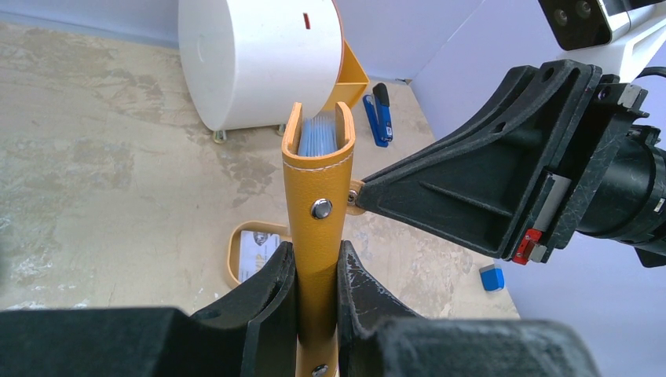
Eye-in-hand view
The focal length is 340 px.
Comparing the spot at (255, 356) and the spot at (309, 303), the more distant object is the spot at (309, 303).
The distance from the camera to the spot at (176, 27) exceeds that to the spot at (317, 156) by 53.7 cm.
The distance between the camera and the spot at (134, 179) comes out to 48.9 cm.
When the spot at (179, 102) and the spot at (64, 91) are compared by distance to the camera, the closer is the spot at (64, 91).
Measured point to point, the spot at (134, 179) and the spot at (255, 356) are 52.4 cm apart.
As the crow flies, the spot at (176, 27) to the spot at (64, 91) is 23.0 cm.
